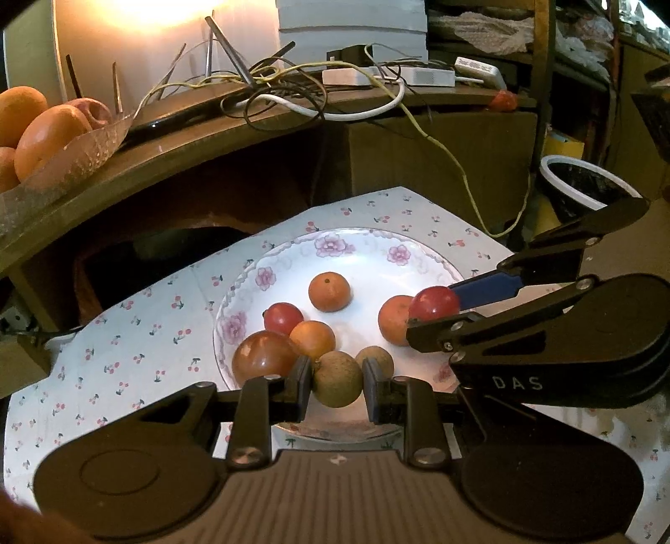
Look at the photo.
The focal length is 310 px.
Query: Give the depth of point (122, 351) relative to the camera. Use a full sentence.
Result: In camera coordinates, point (122, 351) has a depth of 0.232 m.
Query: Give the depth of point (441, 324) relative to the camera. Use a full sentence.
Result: In camera coordinates, point (441, 324) has a depth of 0.151 m.
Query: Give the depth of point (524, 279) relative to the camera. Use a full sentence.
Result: In camera coordinates, point (524, 279) has a depth of 0.147 m.
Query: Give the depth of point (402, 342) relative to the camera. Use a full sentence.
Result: In camera coordinates, point (402, 342) has a depth of 0.199 m.
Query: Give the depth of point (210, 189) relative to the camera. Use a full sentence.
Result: In camera coordinates, point (210, 189) has a depth of 0.343 m.
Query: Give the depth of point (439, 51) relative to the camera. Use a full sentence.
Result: In camera coordinates, point (439, 51) has a depth of 0.596 m.
